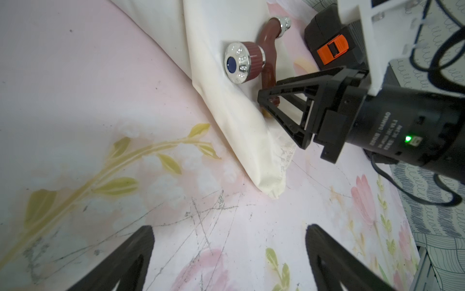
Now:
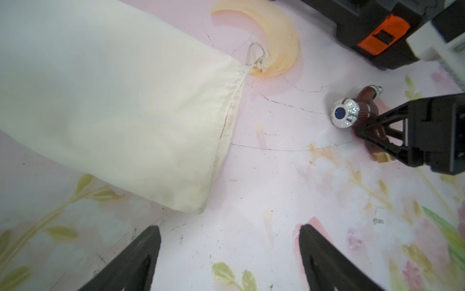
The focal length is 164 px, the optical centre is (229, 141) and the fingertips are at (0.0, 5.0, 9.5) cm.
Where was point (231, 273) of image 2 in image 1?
[276, 261]
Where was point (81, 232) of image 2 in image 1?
[184, 172]
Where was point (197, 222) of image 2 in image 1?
[263, 207]
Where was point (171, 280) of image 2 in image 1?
[237, 248]
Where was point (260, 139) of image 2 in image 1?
[307, 166]
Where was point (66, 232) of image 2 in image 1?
[173, 165]
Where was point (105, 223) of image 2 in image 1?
[203, 174]
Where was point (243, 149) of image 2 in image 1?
[297, 168]
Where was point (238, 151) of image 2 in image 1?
[294, 167]
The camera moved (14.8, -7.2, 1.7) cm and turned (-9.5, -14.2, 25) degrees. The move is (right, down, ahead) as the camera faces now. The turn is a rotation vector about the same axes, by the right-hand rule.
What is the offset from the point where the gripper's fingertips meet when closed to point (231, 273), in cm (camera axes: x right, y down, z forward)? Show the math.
Same point in image 1: (276, 261)
Lens distortion: small
Corrected for the turn = (276, 261) rotated by (9.5, 14.2, -25) degrees = (361, 197)
Disparity in x = 361 - 231 = 130 px
Pixels from centre = 361 - 229 = 132 px
Depth = (focal length × move right - pixels from centre × move ahead) / disparity = (164 × 14.8 - 132 × 1.7) / 130 = (2427.2 - 224.4) / 130 = 2202.8 / 130 = 16.9 cm
Right of the camera ≈ 0.3 cm
Down from the camera ≈ 12.7 cm
Offset = (right, down, depth) - fingertips = (0.3, 12.7, 16.9) - (0.0, 5.0, 9.5) = (0.3, 7.7, 7.4) cm
If I closed now, would that point be between the fingertips? no
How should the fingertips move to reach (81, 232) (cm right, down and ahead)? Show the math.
Same point in image 1: (184, 172)
Lens distortion: small
Corrected for the turn = (184, 172) rotated by (9.5, 14.2, -25) degrees = (236, 151)
Disparity in x = 236 - 81 = 155 px
Pixels from centre = 236 - 229 = 7 px
Depth = (focal length × move right - pixels from centre × move ahead) / disparity = (164 × 14.8 - 7 × 1.7) / 155 = (2427.2 - 11.9) / 155 = 2415.3 / 155 = 15.6 cm
Right of the camera ≈ -14.2 cm
Down from the camera ≈ 8.2 cm
Offset = (right, down, depth) - fingertips = (-14.2, 8.2, 15.6) - (0.0, 5.0, 9.5) = (-14.2, 3.2, 6.1) cm
If I closed now, would that point be between the fingertips? no
